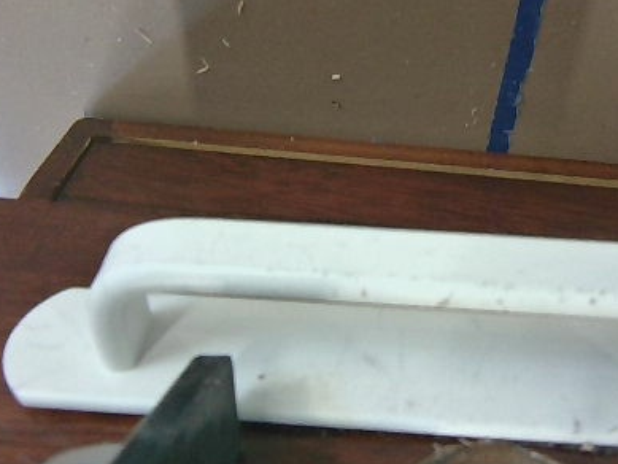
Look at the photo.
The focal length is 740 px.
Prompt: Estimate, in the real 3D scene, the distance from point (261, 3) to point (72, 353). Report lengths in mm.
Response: Approx. 157 mm

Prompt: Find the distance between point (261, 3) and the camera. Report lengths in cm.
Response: Approx. 28.1 cm

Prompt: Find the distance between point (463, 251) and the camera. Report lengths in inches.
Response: Approx. 5.6 in

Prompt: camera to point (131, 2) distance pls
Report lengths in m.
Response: Approx. 0.291 m

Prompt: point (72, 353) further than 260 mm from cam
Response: No

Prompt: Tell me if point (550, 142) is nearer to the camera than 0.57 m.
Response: Yes

